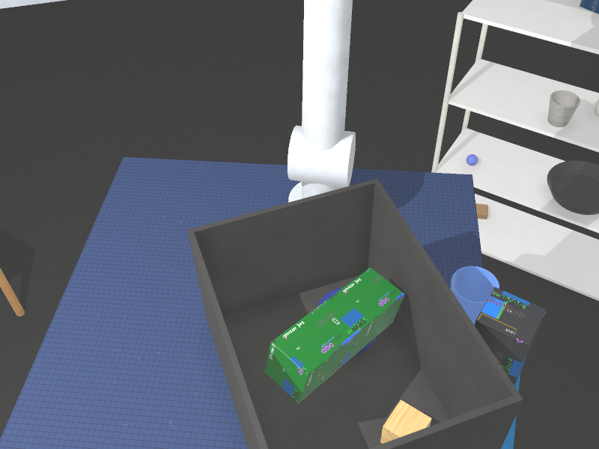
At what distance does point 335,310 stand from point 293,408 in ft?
0.560

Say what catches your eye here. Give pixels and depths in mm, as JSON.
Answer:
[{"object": "cube", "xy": [403, 422], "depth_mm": 910}]

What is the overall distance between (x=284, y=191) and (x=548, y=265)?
1413 mm

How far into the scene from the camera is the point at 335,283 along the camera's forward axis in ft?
3.752

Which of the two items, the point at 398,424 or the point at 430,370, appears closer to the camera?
the point at 398,424

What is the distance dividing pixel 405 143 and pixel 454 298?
208.2 cm

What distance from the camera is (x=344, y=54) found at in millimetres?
1032

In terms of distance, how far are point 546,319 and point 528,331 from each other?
1.494 meters

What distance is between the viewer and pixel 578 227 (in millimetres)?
2498

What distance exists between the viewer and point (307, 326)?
2.972 ft

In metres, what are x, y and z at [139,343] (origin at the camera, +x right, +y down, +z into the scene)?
(-0.262, 0.195, 1.074)

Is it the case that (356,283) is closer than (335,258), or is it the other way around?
(356,283)

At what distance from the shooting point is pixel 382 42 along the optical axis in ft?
11.257

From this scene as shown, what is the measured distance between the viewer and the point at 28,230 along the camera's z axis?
2.556 m

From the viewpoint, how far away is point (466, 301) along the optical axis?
3.270ft

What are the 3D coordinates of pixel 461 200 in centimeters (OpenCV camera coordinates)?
(31.8, -4.8, 128.4)

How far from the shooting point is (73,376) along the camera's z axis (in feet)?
3.393

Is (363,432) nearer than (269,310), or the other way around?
(363,432)
